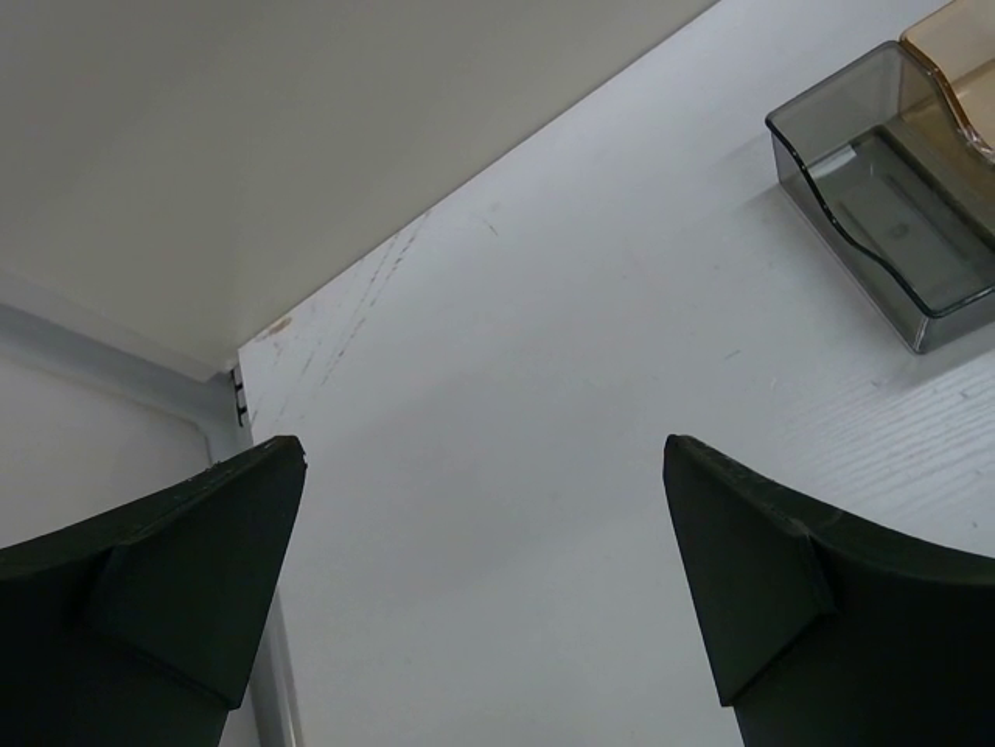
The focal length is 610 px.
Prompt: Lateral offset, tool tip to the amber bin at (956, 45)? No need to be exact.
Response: 277 mm right

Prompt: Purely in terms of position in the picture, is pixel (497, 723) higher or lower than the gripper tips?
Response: lower

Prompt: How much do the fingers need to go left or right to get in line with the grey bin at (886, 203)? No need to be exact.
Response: 248 mm right

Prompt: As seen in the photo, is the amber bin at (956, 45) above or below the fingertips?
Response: above

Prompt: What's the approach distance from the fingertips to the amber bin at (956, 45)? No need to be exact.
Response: 298 mm

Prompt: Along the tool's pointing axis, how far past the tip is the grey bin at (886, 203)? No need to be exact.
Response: 243 mm

